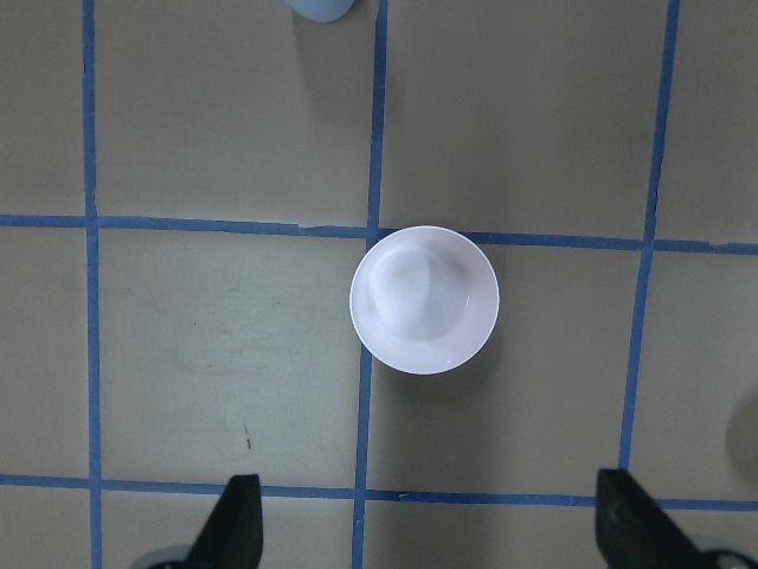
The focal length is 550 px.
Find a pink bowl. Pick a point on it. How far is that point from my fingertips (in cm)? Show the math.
Where the fingertips would meet: at (424, 483), depth ≈ 16.0 cm
Pink bowl: at (424, 299), depth ≈ 47.9 cm
Ahead = object depth - fingertip depth = 47.9 - 16.0 = 31.9 cm
Right of the fingertips ≈ 2.5 cm
Down from the fingertips ≈ -4.6 cm
Distance = √(ahead² + right² + down²) = √(31.9² + 2.5² + (-4.6)²) = 32.3 cm
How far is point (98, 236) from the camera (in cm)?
47.2
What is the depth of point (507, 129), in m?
0.465
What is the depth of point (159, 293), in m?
0.479
